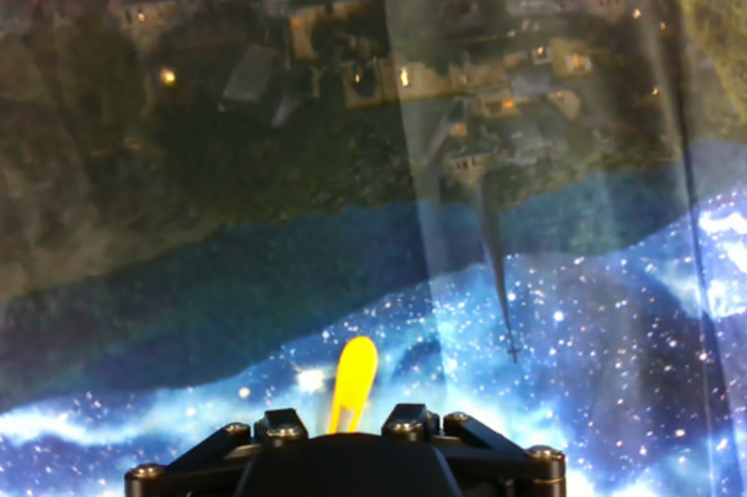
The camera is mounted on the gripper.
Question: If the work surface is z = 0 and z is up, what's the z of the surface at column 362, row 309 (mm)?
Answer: 0

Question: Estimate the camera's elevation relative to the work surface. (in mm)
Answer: 301

